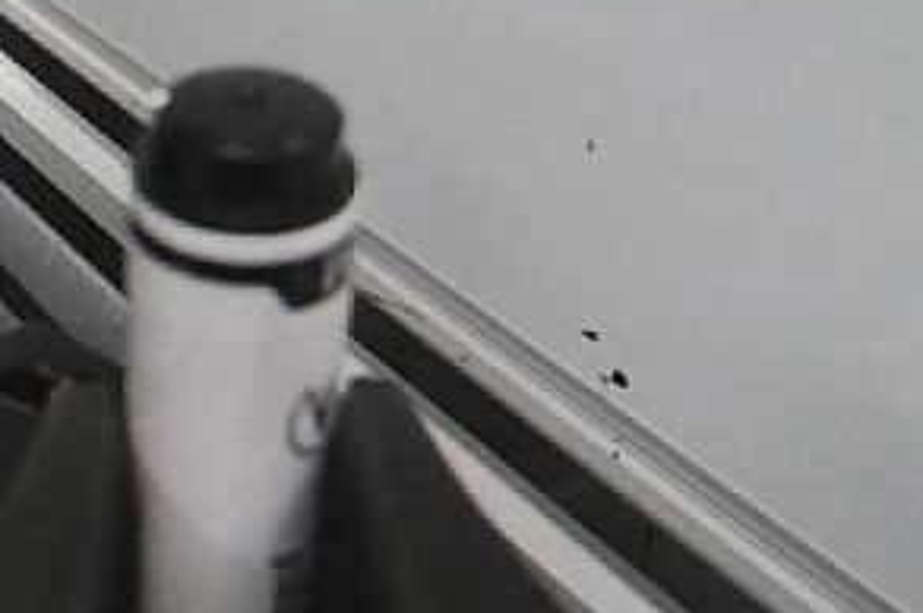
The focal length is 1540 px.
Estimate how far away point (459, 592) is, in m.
0.084
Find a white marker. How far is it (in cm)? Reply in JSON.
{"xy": [244, 169], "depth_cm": 9.2}
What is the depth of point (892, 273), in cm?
29.4
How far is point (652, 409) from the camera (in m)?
0.355
